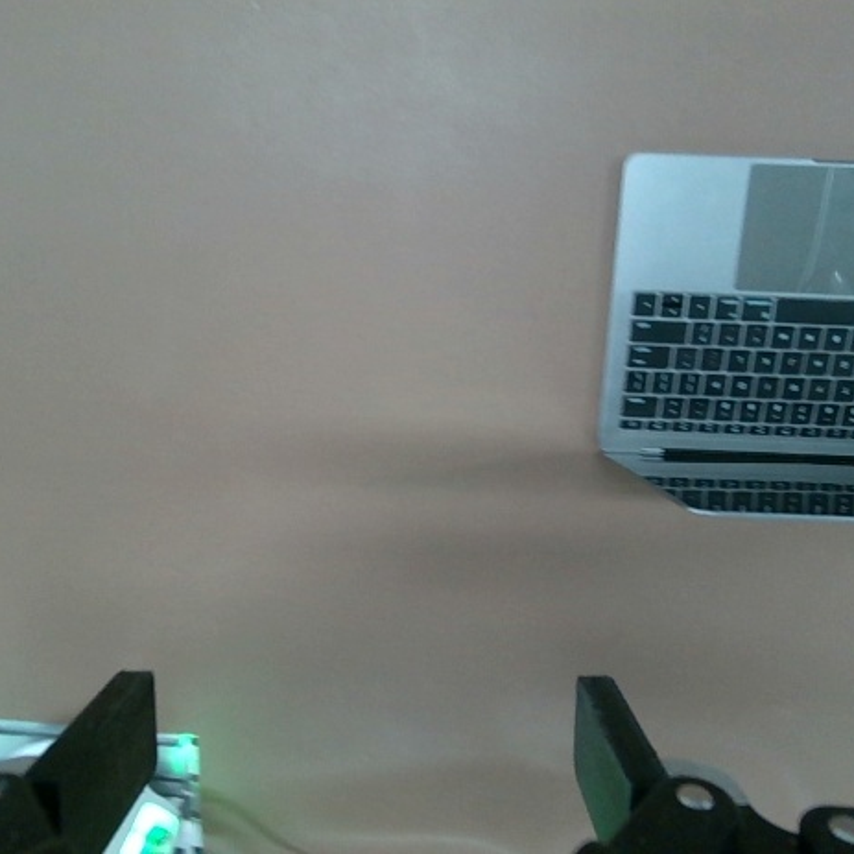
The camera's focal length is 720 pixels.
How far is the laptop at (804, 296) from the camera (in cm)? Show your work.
True size ≈ 24.4 cm
Opposite edges: (796, 516), (810, 161)
Size in pixels = √((810 − 796)² + (516 − 161)²) = 355 px
Depth = focal length × true size ÷ size in pixels = 720 × 24.4 ÷ 355 = 49.5 cm
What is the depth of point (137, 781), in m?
0.140
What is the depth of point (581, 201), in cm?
49.2
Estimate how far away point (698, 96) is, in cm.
47.3
